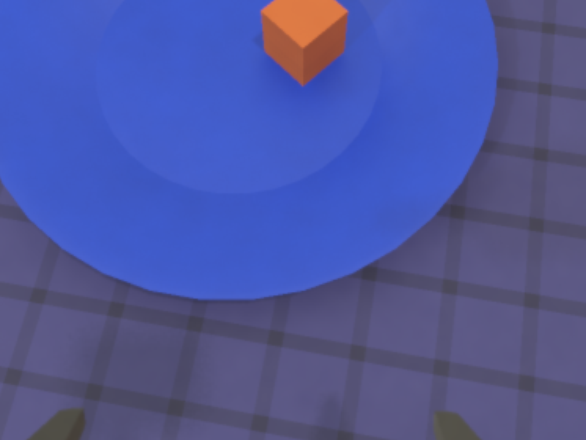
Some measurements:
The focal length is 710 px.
Let me know the depth of the block at (303,30).
27.3 cm

What is the depth value of the surface at (432,19)?
29.9 cm

How far back from the lens is the plate at (192,98)?
29.6 cm

Depth reading at the surface at (305,124)?
29.1 cm

